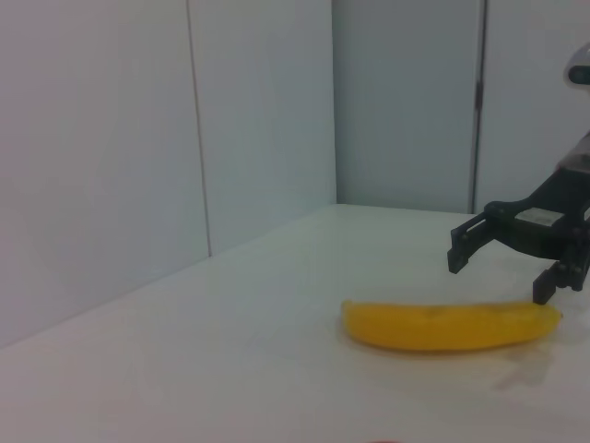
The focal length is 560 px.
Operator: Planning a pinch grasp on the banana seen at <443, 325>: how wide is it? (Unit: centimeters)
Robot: 3.8cm
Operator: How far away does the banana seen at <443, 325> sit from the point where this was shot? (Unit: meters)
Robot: 0.460m
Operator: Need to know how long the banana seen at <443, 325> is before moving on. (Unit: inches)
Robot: 7.1in
